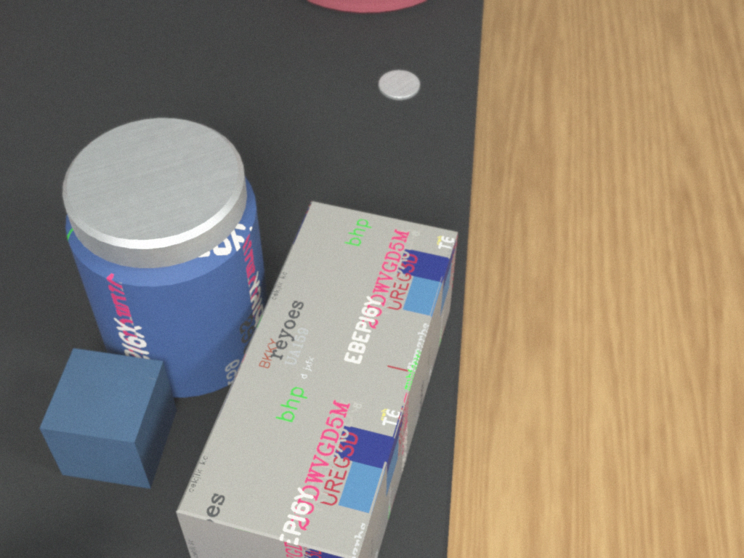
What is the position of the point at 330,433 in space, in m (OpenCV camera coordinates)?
(-0.015, 0.055, 0.366)

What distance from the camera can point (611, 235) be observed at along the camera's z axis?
144.8 cm

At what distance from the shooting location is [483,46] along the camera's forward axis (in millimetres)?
1705

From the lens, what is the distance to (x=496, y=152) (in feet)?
5.084

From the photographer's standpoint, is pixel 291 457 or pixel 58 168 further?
pixel 58 168

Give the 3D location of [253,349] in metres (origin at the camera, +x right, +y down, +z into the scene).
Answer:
(-0.045, 0.027, 0.388)

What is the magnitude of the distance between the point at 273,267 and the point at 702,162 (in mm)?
1196

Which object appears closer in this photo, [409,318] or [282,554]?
[282,554]

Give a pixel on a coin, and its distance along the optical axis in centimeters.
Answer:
[399, 85], 56.3 centimeters

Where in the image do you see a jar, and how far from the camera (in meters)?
[168,248], 0.364 meters

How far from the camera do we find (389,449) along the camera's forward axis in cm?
36.2

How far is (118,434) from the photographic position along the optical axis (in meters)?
0.387

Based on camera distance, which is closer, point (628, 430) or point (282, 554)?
point (282, 554)

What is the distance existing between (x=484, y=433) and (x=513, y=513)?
108mm

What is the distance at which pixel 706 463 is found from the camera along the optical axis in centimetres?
122.4

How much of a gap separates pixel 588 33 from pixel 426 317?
143.7cm

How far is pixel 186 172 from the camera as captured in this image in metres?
0.383

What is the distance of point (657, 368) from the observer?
4.293ft

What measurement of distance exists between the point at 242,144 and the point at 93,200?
0.172 m
